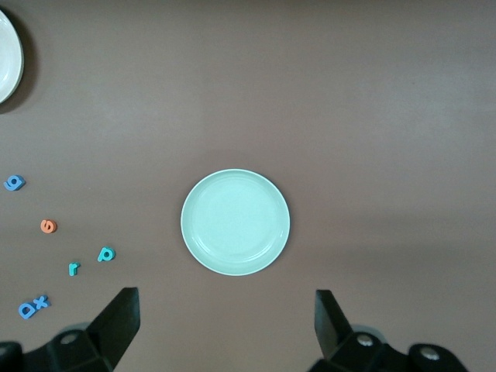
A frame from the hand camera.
Forward distance along the approach axis, fingertips to the green plate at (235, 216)?
A: 12.3 cm B: 22.1 cm C: 39.6 cm
-> C
